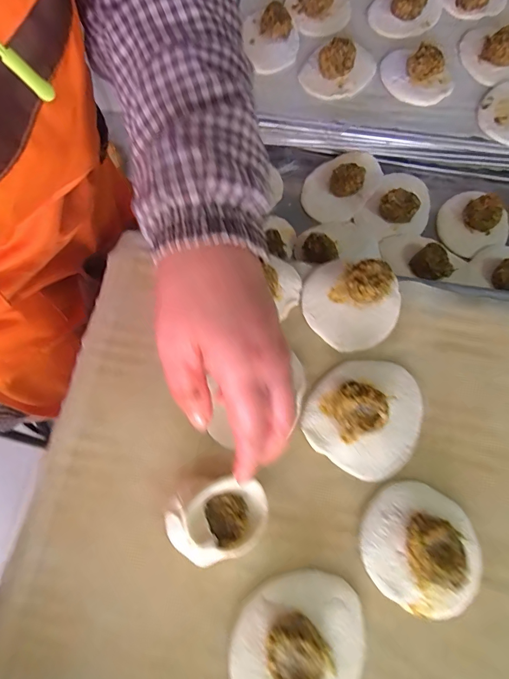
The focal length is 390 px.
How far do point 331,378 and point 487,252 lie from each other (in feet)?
0.911

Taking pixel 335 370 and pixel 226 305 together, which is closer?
pixel 226 305

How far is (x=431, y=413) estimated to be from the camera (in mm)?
334

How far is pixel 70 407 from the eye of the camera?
333mm

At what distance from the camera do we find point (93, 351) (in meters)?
0.349

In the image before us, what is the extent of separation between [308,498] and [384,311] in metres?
0.181

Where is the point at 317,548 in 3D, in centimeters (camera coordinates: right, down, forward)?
(4.8, 16.0, 29.6)

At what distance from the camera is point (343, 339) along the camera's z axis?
1.162 feet

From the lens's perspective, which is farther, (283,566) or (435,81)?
(435,81)

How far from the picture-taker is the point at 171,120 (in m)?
0.217

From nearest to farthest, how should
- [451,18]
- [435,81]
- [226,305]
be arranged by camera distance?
[226,305] → [435,81] → [451,18]

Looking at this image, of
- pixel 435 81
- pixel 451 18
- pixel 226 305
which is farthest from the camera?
pixel 451 18

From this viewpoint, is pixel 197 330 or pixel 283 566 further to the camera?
pixel 283 566

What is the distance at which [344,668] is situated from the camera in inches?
10.60

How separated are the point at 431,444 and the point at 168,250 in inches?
10.57

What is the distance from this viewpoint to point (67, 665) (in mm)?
273

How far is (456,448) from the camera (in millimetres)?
325

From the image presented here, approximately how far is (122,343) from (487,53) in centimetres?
55.8

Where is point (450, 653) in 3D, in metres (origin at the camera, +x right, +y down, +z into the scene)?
(0.141, 0.225, 0.278)

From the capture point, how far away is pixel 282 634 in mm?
252

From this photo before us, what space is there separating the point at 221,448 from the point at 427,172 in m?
0.439

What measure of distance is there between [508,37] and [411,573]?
1.922 feet

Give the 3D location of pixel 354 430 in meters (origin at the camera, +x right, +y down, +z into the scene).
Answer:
(0.080, 0.072, 0.310)
